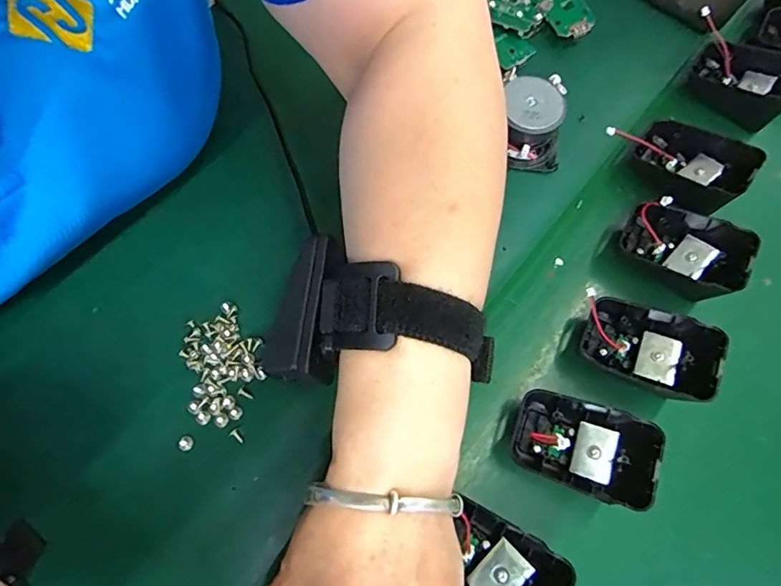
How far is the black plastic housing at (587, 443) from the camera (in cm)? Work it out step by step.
Edge pixels: (512, 428), (659, 469)
Actual span ≈ 8.0 cm
Span in the image = √((659 - 512)² + (469 - 428)²) = 153 px
Focal length ≈ 490 px
Distance = focal length × actual span / span in the image = 490 × 8.0 / 153 = 25.6 cm
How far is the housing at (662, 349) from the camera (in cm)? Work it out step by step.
Edge pixels: (581, 332), (722, 367)
Actual span ≈ 8.2 cm
Span in the image = √((722 - 581)² + (367 - 332)²) = 145 px
Distance = focal length × actual span / span in the image = 490 × 8.2 / 145 = 27.7 cm
